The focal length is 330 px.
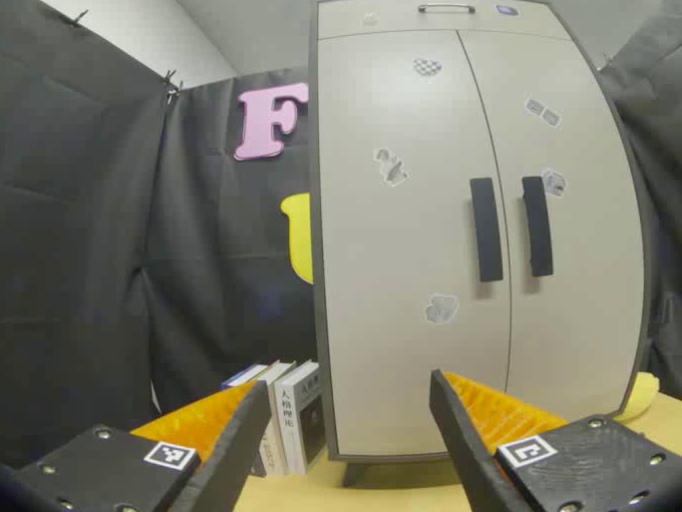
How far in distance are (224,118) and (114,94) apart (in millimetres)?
460

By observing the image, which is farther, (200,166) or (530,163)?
(200,166)

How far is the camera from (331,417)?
437 millimetres

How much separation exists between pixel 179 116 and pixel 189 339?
96.6cm

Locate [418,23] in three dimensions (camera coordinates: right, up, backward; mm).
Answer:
(144, 484, -429)

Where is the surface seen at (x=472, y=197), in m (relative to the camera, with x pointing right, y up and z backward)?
(0.166, 0.081, -0.371)

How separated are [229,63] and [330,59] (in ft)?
8.595

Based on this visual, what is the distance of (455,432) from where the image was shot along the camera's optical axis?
0.100 meters

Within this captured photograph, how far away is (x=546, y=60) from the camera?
1.213 feet

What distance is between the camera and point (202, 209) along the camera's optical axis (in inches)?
40.54

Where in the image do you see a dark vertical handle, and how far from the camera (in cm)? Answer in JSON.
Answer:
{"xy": [487, 230], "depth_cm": 36.6}

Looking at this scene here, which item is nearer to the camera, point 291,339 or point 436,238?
point 436,238

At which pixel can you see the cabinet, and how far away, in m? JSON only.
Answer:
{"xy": [407, 259], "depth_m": 0.423}

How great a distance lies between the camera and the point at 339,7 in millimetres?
464

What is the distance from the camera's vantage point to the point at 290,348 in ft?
3.310

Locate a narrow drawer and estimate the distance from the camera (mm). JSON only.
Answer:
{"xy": [443, 16], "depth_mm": 419}

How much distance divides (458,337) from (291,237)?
27.89 inches

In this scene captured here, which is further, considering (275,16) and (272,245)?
(275,16)

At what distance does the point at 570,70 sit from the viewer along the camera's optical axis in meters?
0.357

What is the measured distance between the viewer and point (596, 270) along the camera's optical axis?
0.356 metres
